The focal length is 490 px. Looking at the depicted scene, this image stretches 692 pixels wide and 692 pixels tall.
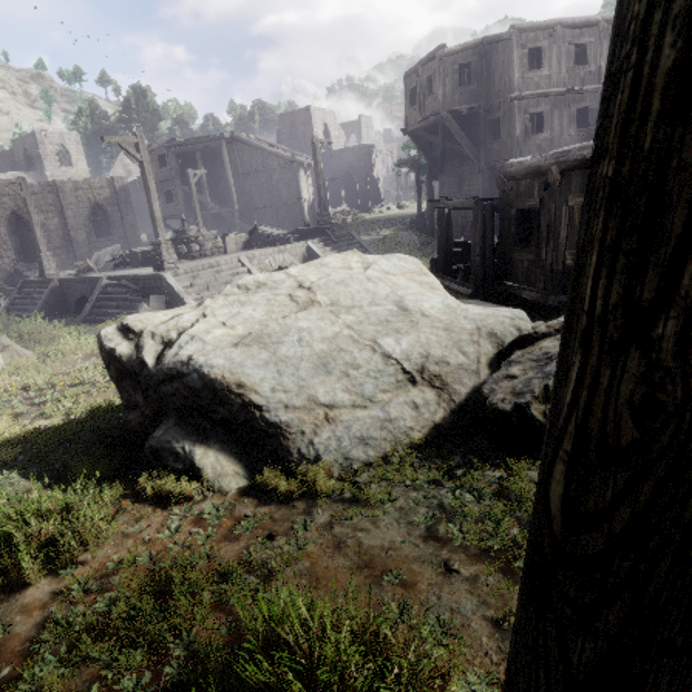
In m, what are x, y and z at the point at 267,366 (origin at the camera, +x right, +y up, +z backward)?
(-1.03, -0.28, -6.39)

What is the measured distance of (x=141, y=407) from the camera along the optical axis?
267 inches

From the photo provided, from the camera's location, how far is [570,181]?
419 inches

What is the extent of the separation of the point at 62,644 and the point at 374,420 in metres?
4.00

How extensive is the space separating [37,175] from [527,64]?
5956 centimetres

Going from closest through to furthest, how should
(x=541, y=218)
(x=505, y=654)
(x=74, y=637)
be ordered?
(x=505, y=654) < (x=74, y=637) < (x=541, y=218)

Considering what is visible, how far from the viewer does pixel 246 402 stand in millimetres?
6041

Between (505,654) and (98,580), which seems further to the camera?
(98,580)

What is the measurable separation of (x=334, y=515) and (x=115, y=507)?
2800mm

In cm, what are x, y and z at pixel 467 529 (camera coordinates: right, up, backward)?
(116, -177, -482)

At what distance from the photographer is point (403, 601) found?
3952 mm

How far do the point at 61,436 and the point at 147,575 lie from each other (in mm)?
4458

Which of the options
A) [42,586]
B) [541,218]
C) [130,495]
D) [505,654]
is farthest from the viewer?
[541,218]

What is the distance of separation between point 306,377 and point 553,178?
25.7 ft

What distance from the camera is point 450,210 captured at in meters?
15.9

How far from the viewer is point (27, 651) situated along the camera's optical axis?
381 cm

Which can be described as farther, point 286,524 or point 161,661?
point 286,524

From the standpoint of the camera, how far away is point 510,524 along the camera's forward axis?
4.83m

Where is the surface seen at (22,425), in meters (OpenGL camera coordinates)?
(-5.92, -1.46, -8.58)

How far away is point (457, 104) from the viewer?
2553 cm

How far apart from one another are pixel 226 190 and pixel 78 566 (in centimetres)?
4103

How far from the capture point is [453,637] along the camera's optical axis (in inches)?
144
